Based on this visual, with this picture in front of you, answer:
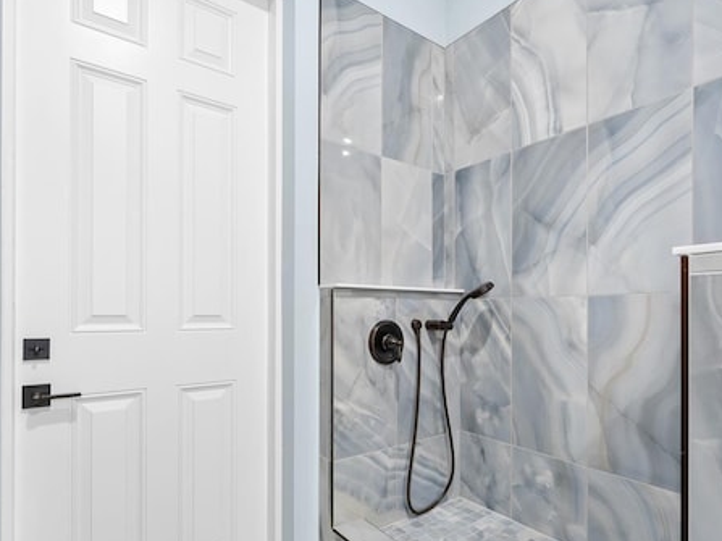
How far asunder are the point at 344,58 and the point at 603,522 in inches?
74.8

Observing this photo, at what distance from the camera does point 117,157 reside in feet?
4.52

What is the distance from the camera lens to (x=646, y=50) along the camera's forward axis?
1459 mm

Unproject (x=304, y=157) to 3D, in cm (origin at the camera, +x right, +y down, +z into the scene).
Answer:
(-20, -40, 161)

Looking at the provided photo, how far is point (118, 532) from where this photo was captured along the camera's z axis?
130cm

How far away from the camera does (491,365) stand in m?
1.83

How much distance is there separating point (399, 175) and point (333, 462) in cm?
118

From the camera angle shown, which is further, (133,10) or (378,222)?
(378,222)

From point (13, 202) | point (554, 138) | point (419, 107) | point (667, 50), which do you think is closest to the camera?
point (13, 202)

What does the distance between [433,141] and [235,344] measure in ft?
4.10

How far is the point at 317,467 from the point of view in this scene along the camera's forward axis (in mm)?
1560

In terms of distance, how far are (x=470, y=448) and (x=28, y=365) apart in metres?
1.64

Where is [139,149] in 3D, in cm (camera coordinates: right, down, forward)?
(-70, -38, 142)

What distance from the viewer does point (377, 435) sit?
5.43ft

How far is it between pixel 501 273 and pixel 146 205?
1.35 m

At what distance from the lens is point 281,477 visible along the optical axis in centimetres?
156

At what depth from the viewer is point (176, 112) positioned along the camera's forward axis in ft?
4.91

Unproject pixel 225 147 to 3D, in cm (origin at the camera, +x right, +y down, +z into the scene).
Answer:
(-48, -43, 160)

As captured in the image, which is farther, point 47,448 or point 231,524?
point 231,524

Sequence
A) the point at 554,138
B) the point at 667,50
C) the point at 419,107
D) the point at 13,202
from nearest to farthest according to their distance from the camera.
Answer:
the point at 13,202 < the point at 667,50 < the point at 554,138 < the point at 419,107

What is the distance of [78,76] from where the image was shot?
133 centimetres

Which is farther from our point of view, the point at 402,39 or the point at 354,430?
the point at 402,39

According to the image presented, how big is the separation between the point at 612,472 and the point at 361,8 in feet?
6.35
